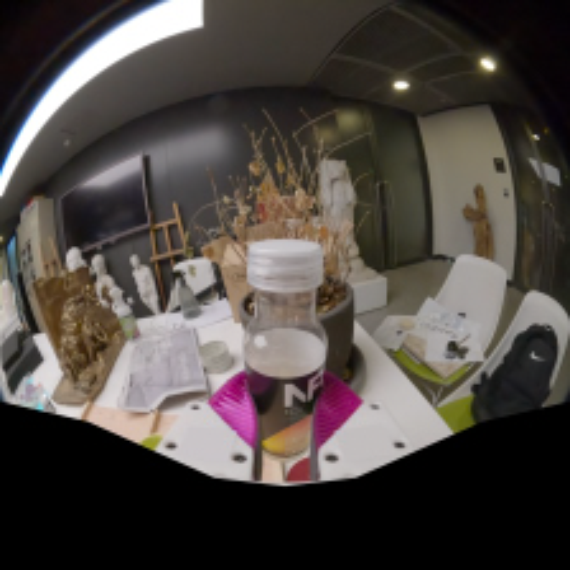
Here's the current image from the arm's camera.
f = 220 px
Question: From this vantage point, how far off is the table at 408,403? Give it in centimeters. Tell me briefly.
Answer: It's roughly 34 cm from the lens.

Question: Is the upright bottle at 286,326 set back farther from the camera than the spot at 344,199? (Y/N)
Answer: N

Question: Depth estimate for the spot at 372,390, please. Give it in centimeters. Tell me briefly.
Answer: It's 41 cm away.

Question: Taking 630 cm as the threshold, is the spot at 357,212 beyond it from the camera? (Y/N)
Answer: N

